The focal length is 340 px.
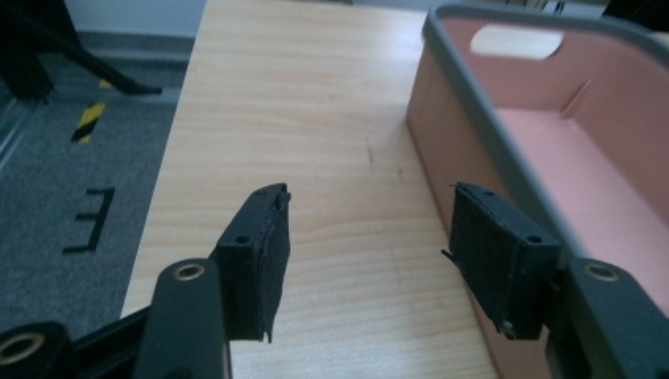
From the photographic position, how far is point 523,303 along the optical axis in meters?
0.074

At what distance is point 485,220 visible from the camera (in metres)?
0.084

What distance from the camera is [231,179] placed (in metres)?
0.233

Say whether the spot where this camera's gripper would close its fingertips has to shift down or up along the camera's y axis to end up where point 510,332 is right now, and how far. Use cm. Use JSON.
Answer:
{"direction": "down", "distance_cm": 2.4}

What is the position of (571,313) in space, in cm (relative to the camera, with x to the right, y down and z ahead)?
(4.3, 2.2, 6.2)

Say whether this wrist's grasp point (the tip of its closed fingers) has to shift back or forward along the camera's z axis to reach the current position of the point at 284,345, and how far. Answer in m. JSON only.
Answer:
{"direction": "forward", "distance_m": 0.056}

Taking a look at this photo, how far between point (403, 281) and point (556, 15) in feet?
0.822

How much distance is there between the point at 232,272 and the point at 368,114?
25.0cm

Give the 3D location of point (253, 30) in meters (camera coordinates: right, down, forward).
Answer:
(-0.089, -0.173, 0.371)

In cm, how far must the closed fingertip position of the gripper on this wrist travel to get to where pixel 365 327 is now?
9.3

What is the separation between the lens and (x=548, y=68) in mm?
303

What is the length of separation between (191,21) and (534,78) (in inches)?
51.45

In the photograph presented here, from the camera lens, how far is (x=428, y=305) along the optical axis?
0.193 meters

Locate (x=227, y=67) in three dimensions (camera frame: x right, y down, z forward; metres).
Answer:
(-0.100, -0.115, 0.320)

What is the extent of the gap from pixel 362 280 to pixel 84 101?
4.123 feet

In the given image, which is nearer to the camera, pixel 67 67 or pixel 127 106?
pixel 127 106

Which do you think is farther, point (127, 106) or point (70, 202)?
point (127, 106)

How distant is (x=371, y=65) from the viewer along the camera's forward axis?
357 mm

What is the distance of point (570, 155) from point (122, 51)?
1490 millimetres

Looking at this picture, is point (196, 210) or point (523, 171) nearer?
point (523, 171)

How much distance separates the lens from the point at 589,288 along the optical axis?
2.37 inches

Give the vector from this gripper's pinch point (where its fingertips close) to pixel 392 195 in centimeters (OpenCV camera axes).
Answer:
(3.1, -0.4, 13.0)

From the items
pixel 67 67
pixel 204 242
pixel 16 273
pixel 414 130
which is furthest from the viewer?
pixel 67 67

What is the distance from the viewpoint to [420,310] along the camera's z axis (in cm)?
19.0

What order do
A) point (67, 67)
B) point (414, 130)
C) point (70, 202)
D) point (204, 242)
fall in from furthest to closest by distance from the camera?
point (67, 67), point (70, 202), point (414, 130), point (204, 242)

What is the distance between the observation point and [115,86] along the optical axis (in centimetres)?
109.9

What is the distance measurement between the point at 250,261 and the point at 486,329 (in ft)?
0.526
